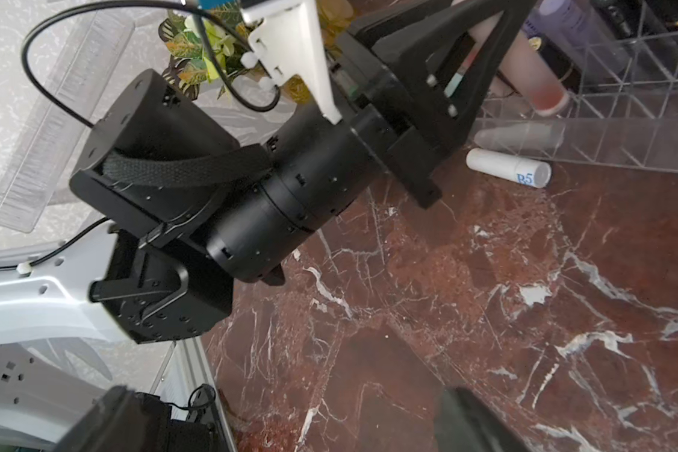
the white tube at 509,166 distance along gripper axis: 0.232 metres.
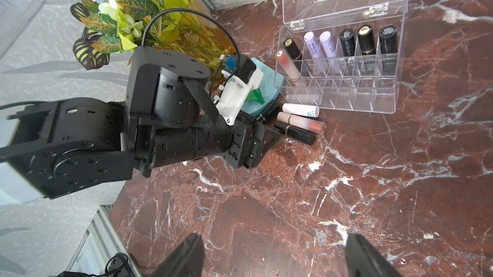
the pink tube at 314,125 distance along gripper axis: 0.237 metres.
